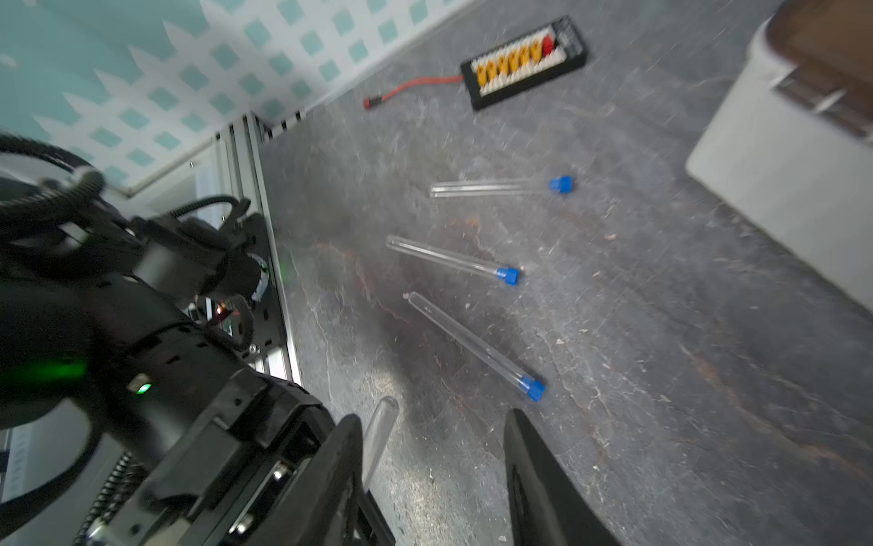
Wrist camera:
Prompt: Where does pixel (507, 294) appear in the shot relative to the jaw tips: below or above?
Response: above

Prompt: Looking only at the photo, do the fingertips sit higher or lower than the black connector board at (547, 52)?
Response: lower

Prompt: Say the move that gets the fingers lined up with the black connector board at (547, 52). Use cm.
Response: 14.2 cm right, 13.9 cm up

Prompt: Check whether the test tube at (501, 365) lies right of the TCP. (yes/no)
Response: yes

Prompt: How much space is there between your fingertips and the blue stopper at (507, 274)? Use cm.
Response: 24.0 cm

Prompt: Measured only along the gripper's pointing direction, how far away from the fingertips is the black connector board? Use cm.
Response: 38.7 cm

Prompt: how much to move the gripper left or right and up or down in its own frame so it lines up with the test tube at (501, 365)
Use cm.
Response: 6.8 cm right, 12.6 cm down

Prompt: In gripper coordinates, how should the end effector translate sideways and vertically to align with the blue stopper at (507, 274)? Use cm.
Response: 7.9 cm right, 6.2 cm down

